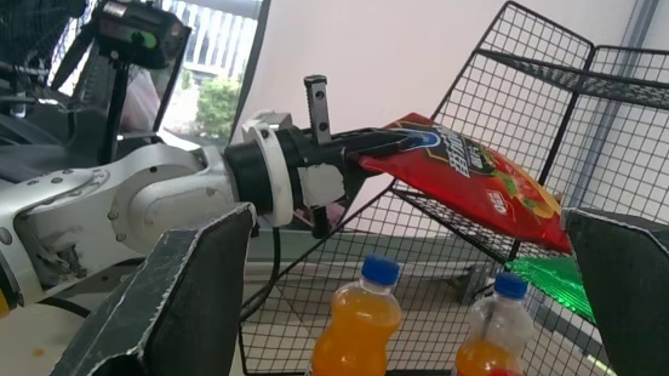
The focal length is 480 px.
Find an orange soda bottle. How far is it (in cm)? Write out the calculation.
Position in the image: (344, 375)
Edge pixels: (324, 331), (385, 352)
Apparent span = sqrt((385 - 324)^2 + (352 - 331)^2) = 65 px
True span ≈ 4.9 cm
Distance = focal length * true span / apparent span = 480 * 4.9 / 65 = 36.2 cm
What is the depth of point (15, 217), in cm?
22.7
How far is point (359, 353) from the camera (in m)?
0.353
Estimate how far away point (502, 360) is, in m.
0.396
